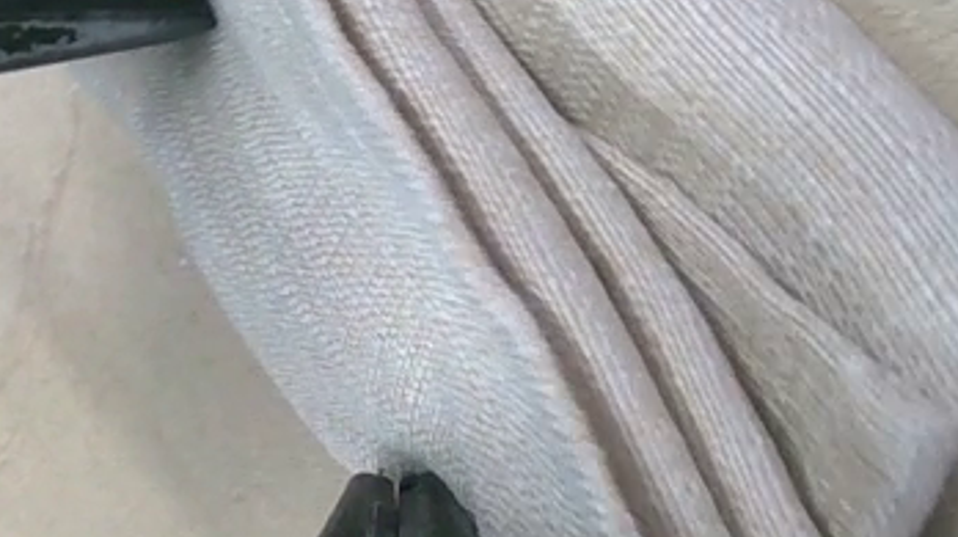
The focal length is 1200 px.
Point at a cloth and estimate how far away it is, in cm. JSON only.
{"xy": [400, 243], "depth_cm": 13.6}
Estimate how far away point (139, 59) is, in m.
0.172
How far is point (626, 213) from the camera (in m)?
0.122
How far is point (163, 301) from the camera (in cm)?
20.2
